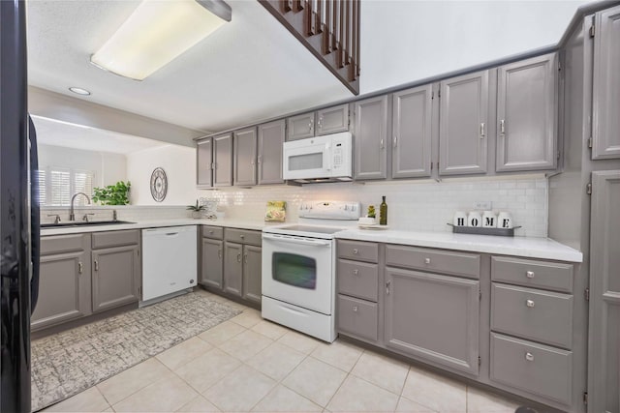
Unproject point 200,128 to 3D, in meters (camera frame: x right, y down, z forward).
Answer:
(-1.67, -1.19, 3.89)

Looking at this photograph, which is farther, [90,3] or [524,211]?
[524,211]

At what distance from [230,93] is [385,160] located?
1680 mm

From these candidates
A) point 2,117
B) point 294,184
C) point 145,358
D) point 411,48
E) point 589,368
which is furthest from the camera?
point 294,184

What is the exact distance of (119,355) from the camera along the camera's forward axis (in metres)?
1.98

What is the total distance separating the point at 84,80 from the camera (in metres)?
2.35

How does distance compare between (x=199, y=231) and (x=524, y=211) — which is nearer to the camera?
(x=524, y=211)

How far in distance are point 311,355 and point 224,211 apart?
261 cm

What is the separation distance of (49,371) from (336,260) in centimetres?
219

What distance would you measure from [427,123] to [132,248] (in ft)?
10.3

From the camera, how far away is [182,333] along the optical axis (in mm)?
2311

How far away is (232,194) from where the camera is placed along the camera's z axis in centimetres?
389

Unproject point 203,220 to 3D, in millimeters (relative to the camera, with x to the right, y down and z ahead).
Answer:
(-1510, 193, 3646)

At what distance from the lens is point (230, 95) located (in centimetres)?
264

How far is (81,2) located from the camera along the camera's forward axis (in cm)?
147

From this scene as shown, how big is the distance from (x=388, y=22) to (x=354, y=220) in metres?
1.92

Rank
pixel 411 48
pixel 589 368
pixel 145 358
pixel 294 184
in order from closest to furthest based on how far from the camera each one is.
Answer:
pixel 589 368
pixel 145 358
pixel 411 48
pixel 294 184

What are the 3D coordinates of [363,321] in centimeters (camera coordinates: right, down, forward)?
(43, 93, 207)

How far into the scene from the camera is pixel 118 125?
3.09 meters

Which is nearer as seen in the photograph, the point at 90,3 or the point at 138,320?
the point at 90,3

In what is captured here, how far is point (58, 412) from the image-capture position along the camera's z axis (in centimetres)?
146

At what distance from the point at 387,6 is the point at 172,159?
417 cm

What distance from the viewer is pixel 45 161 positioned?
217 inches
